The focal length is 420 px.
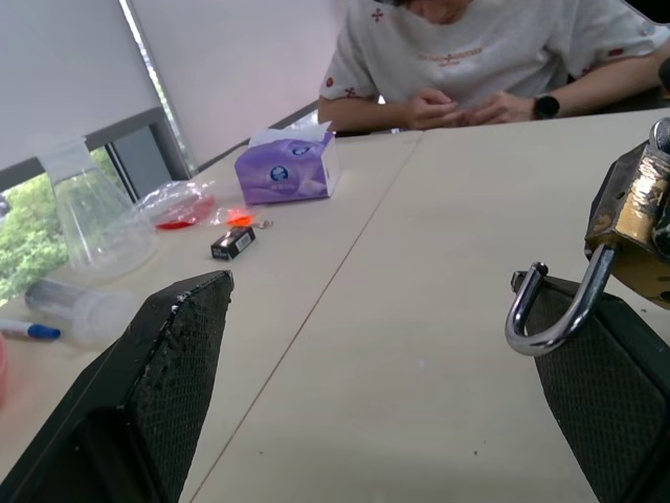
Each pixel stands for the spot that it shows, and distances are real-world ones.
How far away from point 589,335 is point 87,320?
1.467ft

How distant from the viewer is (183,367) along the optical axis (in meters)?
0.07

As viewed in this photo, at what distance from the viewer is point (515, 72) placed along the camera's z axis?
801 mm

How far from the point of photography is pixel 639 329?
6.6 centimetres

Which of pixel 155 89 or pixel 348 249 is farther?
pixel 155 89

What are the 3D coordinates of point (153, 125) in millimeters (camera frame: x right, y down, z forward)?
(-457, -321, 1034)

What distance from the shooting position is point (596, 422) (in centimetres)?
7.0

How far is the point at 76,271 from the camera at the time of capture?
0.48 meters

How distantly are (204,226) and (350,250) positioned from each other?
0.23 m

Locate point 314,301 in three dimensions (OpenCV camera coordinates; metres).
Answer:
(-0.017, 0.041, 0.350)

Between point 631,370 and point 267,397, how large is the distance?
24.6 cm

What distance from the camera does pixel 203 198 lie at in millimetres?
607

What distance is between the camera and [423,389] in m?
0.24

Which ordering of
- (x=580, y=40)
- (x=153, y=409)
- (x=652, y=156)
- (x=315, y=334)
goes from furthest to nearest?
(x=580, y=40) > (x=315, y=334) > (x=652, y=156) > (x=153, y=409)

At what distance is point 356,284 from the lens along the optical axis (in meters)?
0.35

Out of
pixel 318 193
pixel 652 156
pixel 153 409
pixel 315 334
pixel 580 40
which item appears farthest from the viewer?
pixel 580 40

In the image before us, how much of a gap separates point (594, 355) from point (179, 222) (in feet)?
1.85

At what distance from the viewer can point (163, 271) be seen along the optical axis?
1.538 feet

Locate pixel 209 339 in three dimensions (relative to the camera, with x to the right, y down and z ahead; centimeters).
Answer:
(-2.6, 1.8, 8.6)

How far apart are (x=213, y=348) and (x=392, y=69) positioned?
88.6cm

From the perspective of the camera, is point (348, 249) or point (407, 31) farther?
point (407, 31)

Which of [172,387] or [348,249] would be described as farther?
[348,249]

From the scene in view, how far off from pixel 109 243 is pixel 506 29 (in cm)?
77.3
